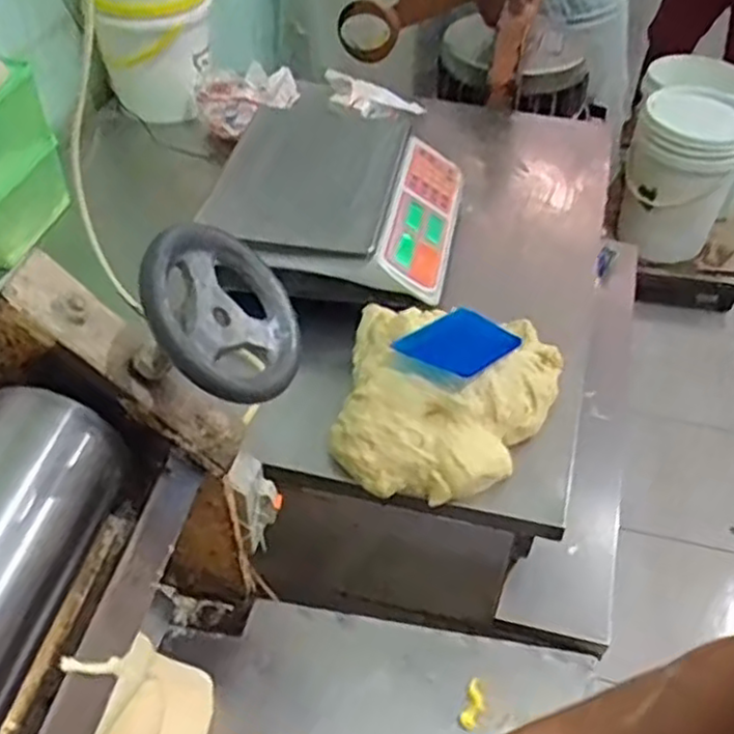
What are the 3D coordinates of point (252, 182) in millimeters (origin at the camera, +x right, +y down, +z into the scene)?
(-134, -215, 938)

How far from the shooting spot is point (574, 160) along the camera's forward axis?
4.594 ft

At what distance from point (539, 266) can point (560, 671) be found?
31.99 inches

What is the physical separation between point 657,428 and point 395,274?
1.245 metres

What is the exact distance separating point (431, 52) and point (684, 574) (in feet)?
4.460

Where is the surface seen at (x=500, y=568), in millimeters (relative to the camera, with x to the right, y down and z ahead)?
(166, 250, 905)

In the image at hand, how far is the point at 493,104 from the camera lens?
1.382 metres

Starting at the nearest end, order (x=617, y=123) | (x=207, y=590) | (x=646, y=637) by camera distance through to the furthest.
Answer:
(x=207, y=590)
(x=646, y=637)
(x=617, y=123)

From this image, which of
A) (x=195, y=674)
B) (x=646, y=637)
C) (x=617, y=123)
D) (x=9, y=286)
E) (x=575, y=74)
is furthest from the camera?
(x=617, y=123)

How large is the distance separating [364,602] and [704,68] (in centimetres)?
200.6

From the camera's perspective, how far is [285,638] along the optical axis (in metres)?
0.750

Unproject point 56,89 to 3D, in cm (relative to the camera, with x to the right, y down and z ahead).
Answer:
(-49.3, -43.6, 129.1)

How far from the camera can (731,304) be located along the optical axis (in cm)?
226.3

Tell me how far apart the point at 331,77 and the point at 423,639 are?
37.70 inches

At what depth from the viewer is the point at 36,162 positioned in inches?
43.26

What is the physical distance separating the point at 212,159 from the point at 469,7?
0.643 m

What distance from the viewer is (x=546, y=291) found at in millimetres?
1428

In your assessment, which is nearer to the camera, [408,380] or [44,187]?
[408,380]

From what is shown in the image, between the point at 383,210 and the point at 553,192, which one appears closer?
the point at 383,210

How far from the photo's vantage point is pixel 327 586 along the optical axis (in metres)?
0.983

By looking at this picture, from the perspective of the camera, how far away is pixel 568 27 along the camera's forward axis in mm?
1878

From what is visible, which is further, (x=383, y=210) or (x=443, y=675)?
(x=383, y=210)

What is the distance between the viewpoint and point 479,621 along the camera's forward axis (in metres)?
0.962
